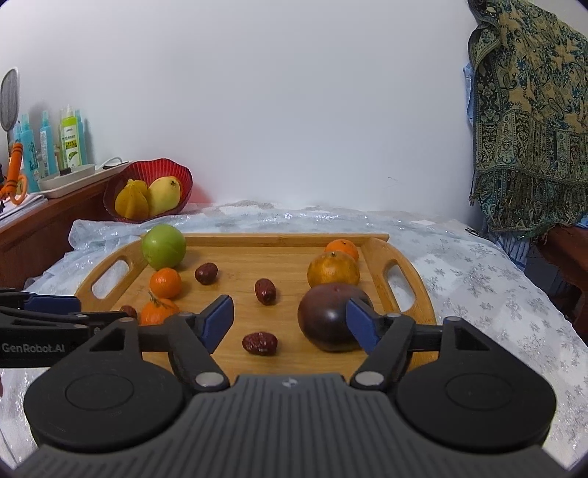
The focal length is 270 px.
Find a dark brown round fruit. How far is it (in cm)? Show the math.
Position in the image: (323, 306)
Opposite edges: (322, 350), (342, 283)
Size in the image = √((342 - 322)² + (350 - 283)²) = 70 px
Actual size ≈ 5.8 cm
Depth = focal length × actual size / size in the image = 270 × 5.8 / 70 = 22.4 cm
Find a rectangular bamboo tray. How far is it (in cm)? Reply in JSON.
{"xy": [243, 257], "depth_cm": 36.4}
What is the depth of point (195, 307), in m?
0.269
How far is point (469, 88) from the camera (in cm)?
49.3
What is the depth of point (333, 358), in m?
0.209
